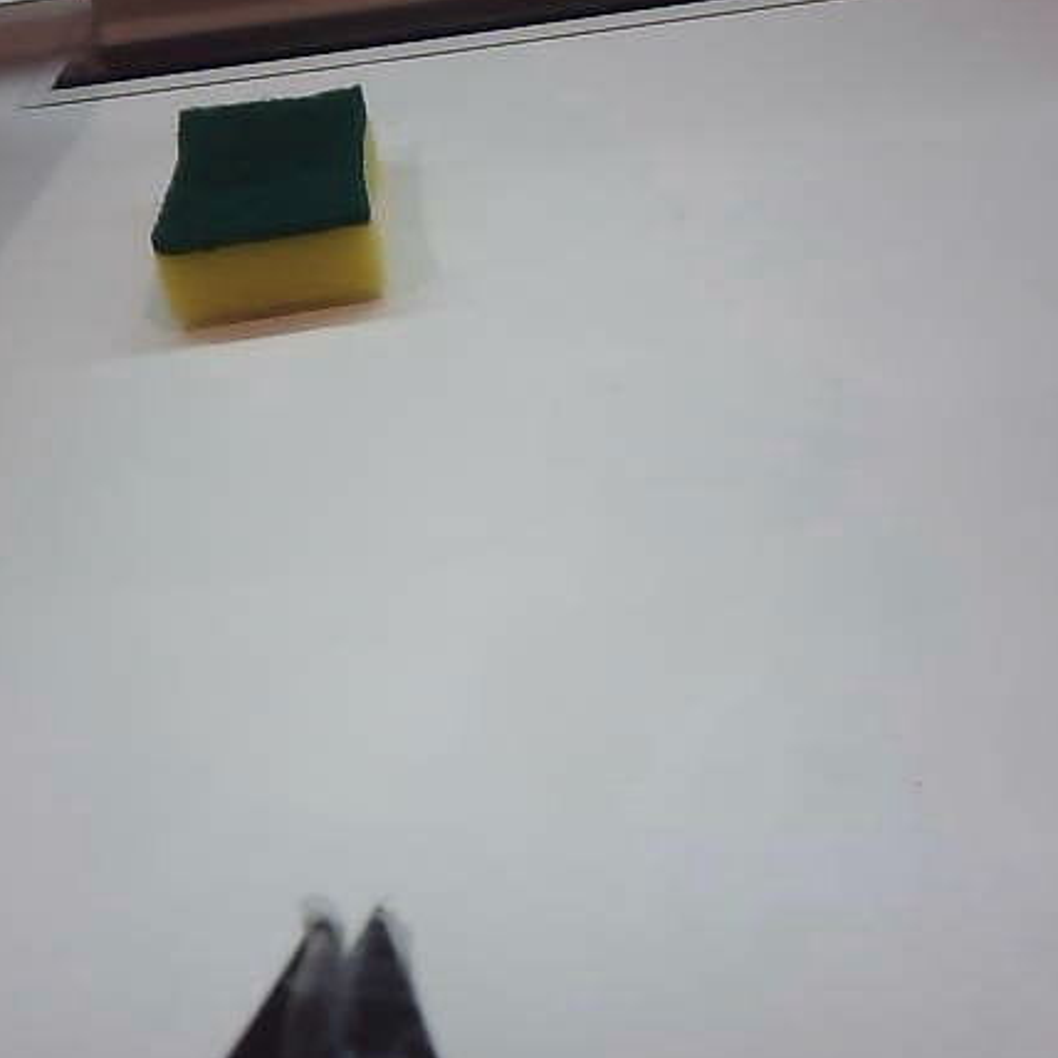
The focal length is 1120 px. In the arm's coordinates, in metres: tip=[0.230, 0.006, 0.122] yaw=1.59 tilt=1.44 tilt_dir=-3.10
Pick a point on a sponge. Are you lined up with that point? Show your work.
Sponge: pixel (270, 206)
Where the gripper would land if lowered vertically: below the picture
Offset right in the picture: about -0.069 m
Offset up in the picture: about 0.286 m
Picture right, in the arm's axes = (cos(yaw), sin(yaw)) = (cos(1.59), sin(1.59)) = (-0.019, 1.000)
Picture up, in the arm's axes = (-sin(yaw), cos(yaw)) = (-1.000, -0.019)
Move = offset right * picture right + offset up * picture up = -0.069 * (-0.019, 1.000) + 0.286 * (-1.000, -0.019) = (-0.285, -0.074) m
Target = tip + move = (0.230, 0.006) + (-0.285, -0.074) = (-0.055, -0.068) m
Distance to move = sqrt((-0.285)^2 + (-0.074)^2) = 0.294 m
Lined up (within 0.02 m)? 0.294 >= 0.02, so no
